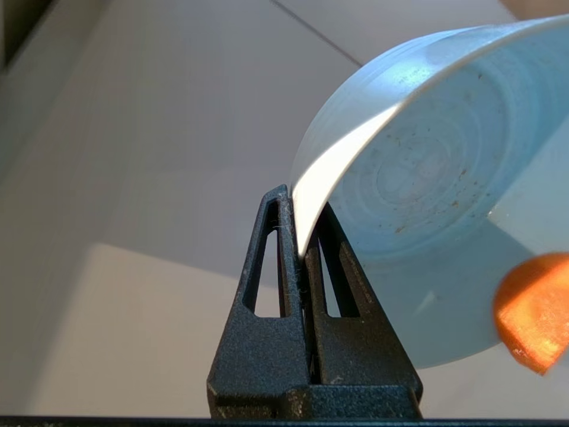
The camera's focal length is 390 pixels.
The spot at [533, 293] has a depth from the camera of 151 mm.
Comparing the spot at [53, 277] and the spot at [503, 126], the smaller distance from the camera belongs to the spot at [503, 126].
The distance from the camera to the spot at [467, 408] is 321 mm.
